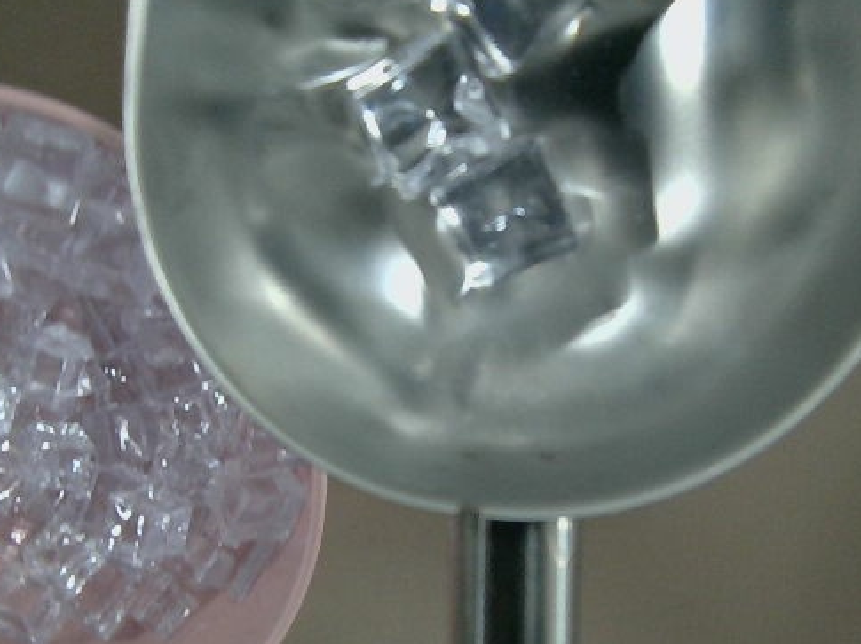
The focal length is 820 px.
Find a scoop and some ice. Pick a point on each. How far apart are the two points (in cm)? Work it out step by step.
Scoop: at (750, 146), depth ≈ 13.5 cm
Ice: at (505, 217), depth ≈ 13.6 cm
Offset across the image ≈ 4.2 cm
Depth offset = 13.6 - 13.5 = 0.1 cm
Straight-line distance = √(offset across the image² + depth offset²) = √(4.2² + 0.1²) = 4.2 cm
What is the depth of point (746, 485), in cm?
31.7
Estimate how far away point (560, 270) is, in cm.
13.9
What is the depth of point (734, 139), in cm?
13.6
